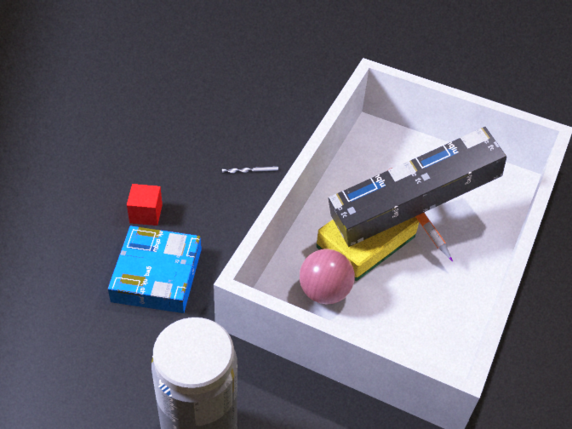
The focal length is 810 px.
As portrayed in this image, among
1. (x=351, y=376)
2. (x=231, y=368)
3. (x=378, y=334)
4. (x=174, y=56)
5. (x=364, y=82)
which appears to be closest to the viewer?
(x=231, y=368)

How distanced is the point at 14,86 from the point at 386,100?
0.475 meters

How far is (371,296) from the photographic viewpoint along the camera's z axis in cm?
84.5

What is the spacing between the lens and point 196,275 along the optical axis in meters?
0.855

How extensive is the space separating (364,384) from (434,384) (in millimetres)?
78

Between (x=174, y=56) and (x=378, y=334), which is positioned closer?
(x=378, y=334)

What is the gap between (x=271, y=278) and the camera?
85.4cm

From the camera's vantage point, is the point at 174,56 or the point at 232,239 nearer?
the point at 232,239

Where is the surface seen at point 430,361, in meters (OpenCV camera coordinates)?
(0.143, 0.145, 0.798)

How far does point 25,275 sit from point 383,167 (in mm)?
426

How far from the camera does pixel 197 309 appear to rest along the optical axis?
828mm

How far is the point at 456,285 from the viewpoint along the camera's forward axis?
86.0 cm

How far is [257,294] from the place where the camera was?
0.753 m

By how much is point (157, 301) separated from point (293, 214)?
7.11 inches

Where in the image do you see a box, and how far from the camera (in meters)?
[155, 269], 0.827 meters

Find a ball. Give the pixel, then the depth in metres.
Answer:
[327,276], 0.796 metres

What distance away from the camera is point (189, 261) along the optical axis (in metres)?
0.835

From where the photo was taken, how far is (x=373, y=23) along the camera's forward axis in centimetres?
115.6

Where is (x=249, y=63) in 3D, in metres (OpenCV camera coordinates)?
(-0.049, -0.204, 1.085)
